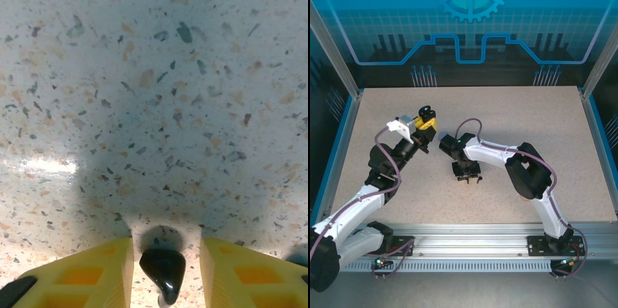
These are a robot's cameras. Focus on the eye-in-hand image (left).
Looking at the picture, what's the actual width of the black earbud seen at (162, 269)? 1.3 cm
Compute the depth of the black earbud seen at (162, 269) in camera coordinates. 8.7 cm
